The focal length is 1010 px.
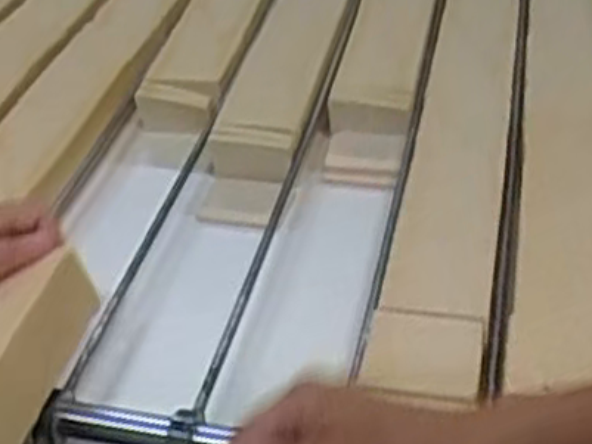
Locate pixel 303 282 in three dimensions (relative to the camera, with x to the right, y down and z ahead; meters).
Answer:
(0.006, 0.050, 0.844)

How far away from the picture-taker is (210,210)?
0.907m

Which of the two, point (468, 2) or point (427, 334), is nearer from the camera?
point (427, 334)

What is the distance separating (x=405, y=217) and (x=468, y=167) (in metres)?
0.089

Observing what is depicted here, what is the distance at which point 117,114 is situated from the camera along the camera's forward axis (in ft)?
3.264

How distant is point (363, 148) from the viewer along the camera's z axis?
964 mm

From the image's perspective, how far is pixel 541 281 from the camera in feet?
2.412

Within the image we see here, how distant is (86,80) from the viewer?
1109mm

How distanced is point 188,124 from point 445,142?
0.883 ft

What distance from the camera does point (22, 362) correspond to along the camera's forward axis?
2.117 feet

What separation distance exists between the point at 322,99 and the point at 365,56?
6.5 cm

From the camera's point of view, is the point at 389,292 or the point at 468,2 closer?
the point at 389,292

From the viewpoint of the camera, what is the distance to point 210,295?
0.925 m

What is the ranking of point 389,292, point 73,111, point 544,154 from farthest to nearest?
1. point 73,111
2. point 544,154
3. point 389,292

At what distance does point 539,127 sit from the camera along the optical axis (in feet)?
2.924

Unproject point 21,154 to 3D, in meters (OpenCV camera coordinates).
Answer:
(-0.269, -0.066, 0.984)

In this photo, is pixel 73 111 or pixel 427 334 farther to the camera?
pixel 73 111

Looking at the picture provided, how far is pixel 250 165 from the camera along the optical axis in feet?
3.021

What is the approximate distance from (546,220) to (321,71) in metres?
0.319

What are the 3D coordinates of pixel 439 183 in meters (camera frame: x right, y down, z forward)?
(0.117, -0.032, 0.831)

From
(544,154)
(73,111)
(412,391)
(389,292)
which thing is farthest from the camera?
(73,111)

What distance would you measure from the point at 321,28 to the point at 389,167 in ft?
0.773

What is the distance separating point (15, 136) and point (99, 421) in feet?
1.277
